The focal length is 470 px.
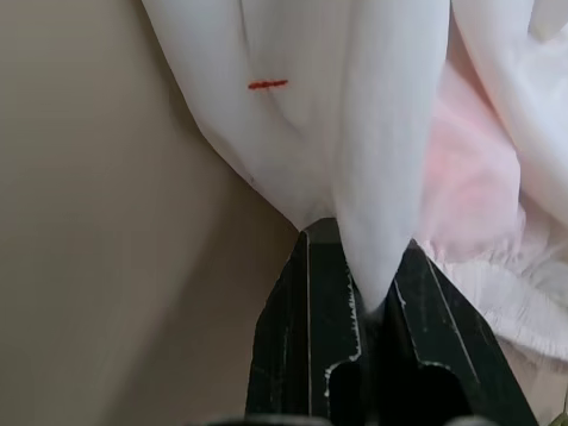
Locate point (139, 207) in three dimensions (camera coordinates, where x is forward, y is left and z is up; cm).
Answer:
(8.8, 2.6, 0.1)

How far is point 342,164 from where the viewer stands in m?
0.066

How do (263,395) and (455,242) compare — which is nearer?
(263,395)

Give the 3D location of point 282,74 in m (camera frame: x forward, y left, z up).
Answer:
(0.081, 0.000, 0.024)

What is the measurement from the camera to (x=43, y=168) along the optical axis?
77mm

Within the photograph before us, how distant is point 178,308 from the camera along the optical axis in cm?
9.4

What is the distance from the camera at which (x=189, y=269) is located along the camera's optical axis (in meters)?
0.095

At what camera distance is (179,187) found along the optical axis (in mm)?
93

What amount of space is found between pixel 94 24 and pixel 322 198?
0.049 m

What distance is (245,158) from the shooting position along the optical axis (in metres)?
0.086

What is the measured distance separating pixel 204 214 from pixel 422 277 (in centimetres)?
4.8

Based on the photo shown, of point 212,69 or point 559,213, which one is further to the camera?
point 559,213

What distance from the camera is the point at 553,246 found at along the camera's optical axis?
0.462 feet

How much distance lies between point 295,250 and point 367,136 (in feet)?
0.069

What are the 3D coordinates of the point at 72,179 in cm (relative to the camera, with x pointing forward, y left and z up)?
(8.0, 3.5, 0.6)

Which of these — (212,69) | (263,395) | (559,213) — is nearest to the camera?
(263,395)

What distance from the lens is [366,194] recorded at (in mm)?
64

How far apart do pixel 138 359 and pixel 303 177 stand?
46 millimetres

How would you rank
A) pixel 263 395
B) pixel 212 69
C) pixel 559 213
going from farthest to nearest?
pixel 559 213
pixel 212 69
pixel 263 395

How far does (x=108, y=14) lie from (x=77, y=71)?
1.2 centimetres

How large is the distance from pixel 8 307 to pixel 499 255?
0.116 m

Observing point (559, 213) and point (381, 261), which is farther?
point (559, 213)

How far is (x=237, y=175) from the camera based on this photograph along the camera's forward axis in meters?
0.094
